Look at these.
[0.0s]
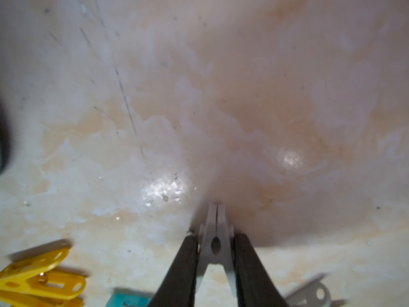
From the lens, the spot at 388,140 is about 7.1 centimetres away.
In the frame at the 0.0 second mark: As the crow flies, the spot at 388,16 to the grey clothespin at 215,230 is 10.3 centimetres.
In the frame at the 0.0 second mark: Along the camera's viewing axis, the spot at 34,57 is 7.7 centimetres out.
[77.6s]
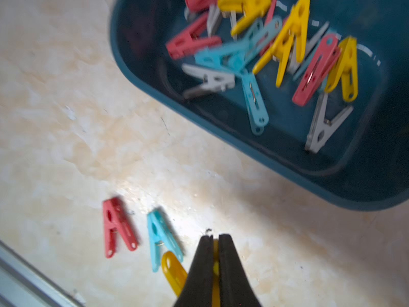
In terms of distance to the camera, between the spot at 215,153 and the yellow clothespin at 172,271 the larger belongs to the spot at 215,153.
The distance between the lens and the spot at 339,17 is 16.0 centimetres.
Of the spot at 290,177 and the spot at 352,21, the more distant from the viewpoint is the spot at 352,21.
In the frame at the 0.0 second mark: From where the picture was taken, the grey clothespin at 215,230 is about 8.1 centimetres away.
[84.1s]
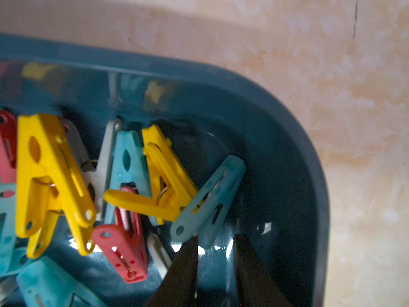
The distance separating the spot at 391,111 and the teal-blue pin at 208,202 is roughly 16.4 centimetres.
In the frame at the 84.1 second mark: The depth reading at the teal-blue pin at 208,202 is 9.8 centimetres.
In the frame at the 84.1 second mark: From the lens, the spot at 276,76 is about 12.1 centimetres away.
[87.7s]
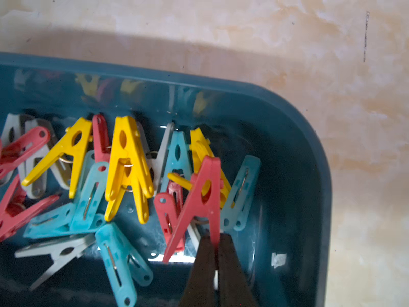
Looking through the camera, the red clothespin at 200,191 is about 8.9 centimetres away.
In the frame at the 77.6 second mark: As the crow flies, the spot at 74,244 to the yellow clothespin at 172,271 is 17.1 centimetres.
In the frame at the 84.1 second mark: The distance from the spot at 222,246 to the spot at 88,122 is 11.5 centimetres.
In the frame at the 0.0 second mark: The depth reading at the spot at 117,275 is 12.0 centimetres.
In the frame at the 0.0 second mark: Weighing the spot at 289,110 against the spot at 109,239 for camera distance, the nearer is the spot at 289,110.
